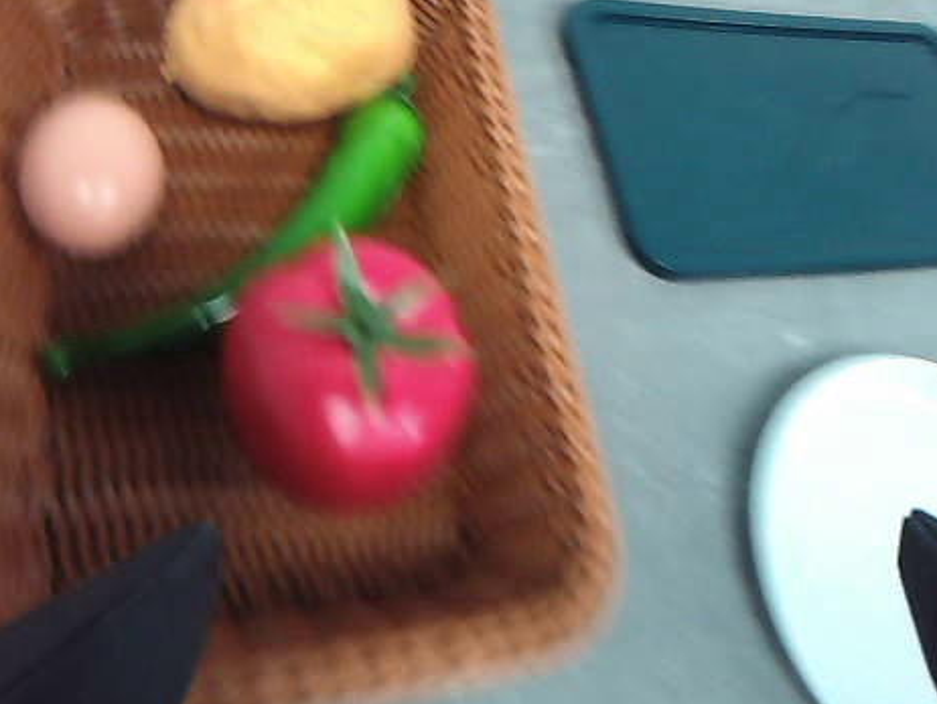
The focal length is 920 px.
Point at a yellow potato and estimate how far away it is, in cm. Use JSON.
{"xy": [289, 25], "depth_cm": 32.9}
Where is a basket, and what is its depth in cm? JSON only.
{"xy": [518, 266], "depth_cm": 32.5}
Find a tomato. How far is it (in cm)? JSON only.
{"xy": [349, 368], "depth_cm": 26.6}
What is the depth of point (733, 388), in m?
0.410
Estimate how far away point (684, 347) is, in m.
0.411
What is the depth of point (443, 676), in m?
0.254
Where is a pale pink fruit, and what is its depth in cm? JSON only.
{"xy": [88, 173], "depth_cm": 30.1}
